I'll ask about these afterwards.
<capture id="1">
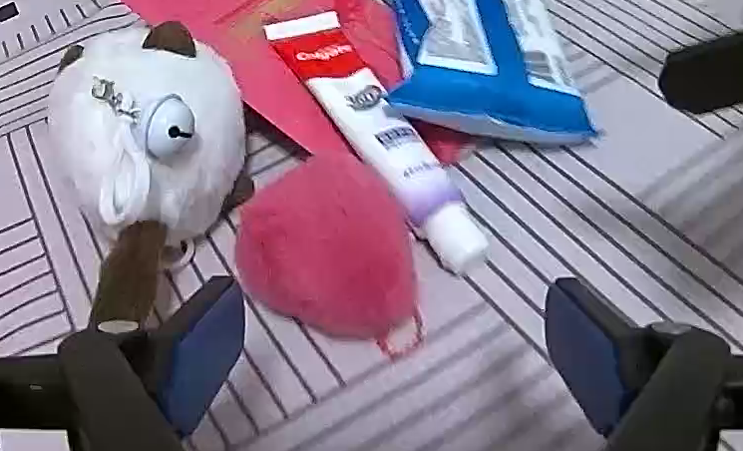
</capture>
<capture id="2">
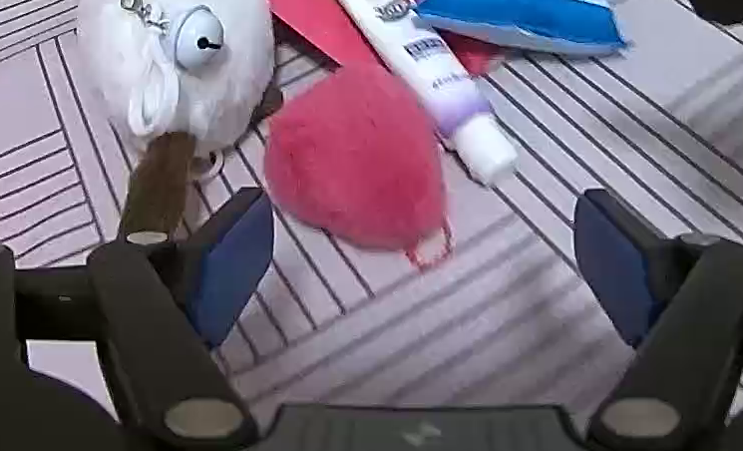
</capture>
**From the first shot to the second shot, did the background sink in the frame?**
no

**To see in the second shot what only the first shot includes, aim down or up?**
up

